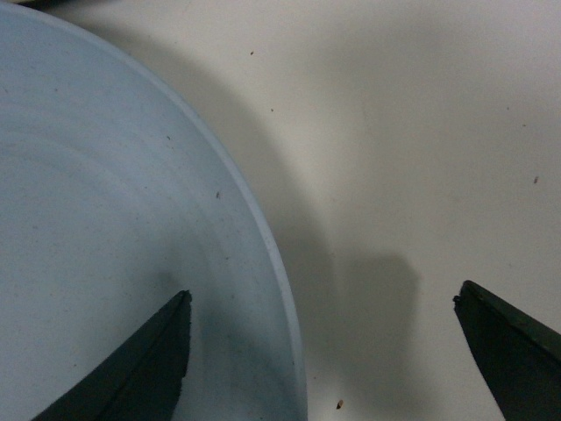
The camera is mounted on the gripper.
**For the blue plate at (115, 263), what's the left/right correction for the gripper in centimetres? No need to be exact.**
6cm left

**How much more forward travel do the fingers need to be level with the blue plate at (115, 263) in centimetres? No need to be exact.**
roughly 1cm

